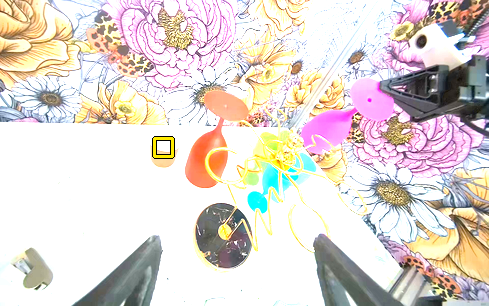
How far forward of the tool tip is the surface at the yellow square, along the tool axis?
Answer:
I'd say 36.7 centimetres.
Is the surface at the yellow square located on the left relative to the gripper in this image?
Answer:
yes
